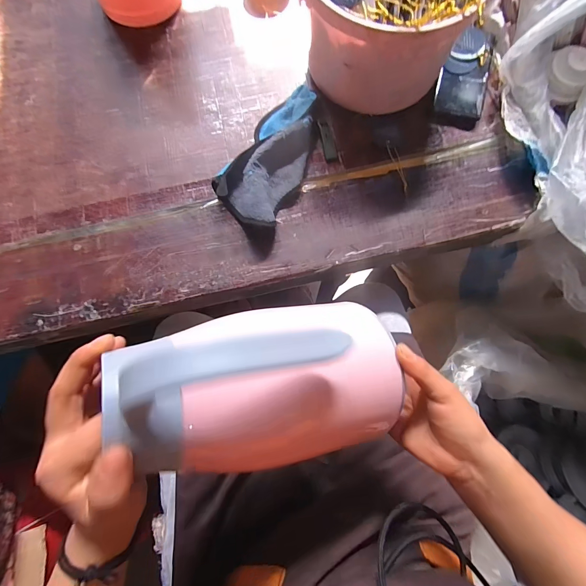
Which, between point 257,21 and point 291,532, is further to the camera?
point 257,21

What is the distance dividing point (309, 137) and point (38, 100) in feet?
1.42

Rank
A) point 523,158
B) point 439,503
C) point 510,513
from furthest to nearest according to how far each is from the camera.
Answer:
point 523,158, point 439,503, point 510,513

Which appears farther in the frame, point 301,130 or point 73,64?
point 73,64

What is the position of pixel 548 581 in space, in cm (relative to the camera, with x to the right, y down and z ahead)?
(21.4, 24.2, 26.2)

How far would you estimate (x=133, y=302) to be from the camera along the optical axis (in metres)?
0.40

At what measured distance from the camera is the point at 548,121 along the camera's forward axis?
44.8cm

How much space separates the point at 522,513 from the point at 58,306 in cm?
54.1

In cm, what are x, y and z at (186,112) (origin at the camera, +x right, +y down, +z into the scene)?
(-16.2, -27.7, 47.8)

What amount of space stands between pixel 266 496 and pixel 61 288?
382 millimetres

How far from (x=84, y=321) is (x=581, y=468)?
95.4 centimetres

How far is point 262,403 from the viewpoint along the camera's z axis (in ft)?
0.72

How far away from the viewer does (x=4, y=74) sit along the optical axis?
0.50m

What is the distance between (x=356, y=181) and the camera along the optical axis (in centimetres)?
44.4

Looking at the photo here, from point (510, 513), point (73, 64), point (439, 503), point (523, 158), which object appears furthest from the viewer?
point (73, 64)

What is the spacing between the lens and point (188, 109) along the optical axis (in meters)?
0.48

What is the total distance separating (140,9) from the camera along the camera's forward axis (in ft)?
1.66

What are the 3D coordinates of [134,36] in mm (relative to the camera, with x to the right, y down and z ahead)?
(-264, -426, 518)

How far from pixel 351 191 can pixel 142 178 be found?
30.1 centimetres

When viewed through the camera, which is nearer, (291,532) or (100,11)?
(291,532)

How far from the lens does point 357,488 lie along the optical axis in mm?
436

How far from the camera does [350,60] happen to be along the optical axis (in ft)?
1.26

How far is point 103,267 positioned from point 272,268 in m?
0.23
